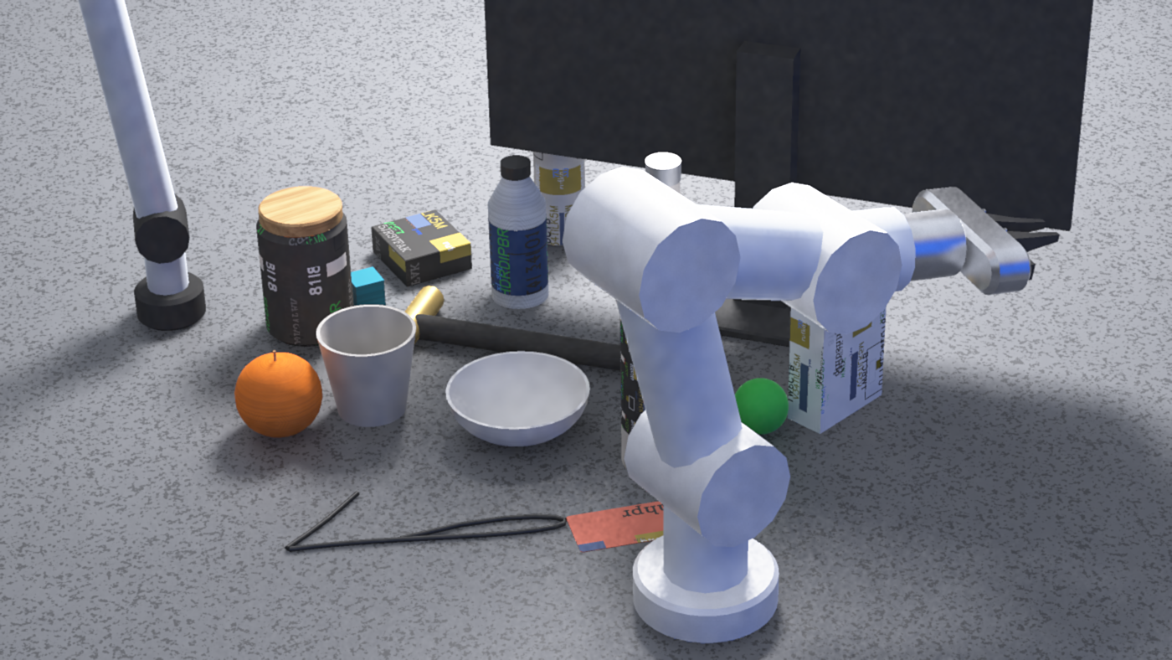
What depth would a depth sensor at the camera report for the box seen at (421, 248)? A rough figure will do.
2.5 m
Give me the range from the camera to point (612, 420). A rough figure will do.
2.2 m
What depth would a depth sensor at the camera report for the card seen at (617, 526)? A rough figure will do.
2.1 m
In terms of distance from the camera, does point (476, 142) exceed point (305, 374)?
Yep
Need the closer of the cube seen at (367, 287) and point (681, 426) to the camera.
Point (681, 426)
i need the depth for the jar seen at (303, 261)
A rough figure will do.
2.3 m
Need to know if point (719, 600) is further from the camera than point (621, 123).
Nope
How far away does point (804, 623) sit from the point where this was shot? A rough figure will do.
2.0 m
